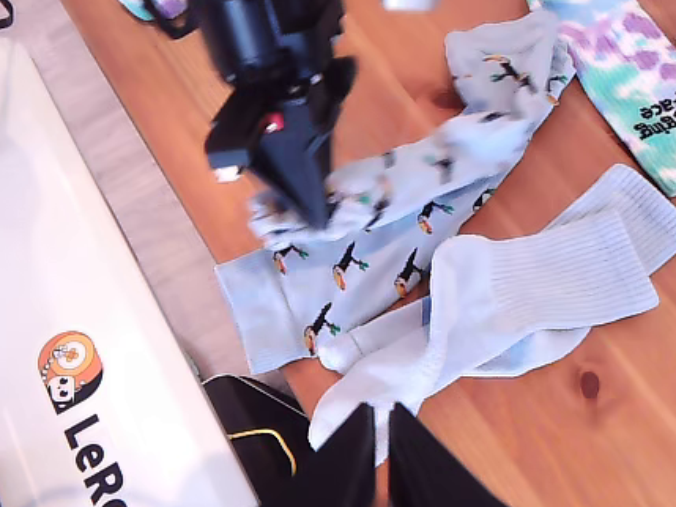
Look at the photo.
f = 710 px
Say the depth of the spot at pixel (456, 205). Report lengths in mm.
About 452 millimeters.
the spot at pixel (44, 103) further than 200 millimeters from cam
Yep.
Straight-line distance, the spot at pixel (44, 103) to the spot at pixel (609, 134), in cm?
About 40 centimeters.
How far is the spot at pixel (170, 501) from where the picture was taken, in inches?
About 15 inches.
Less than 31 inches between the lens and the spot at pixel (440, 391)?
Yep.
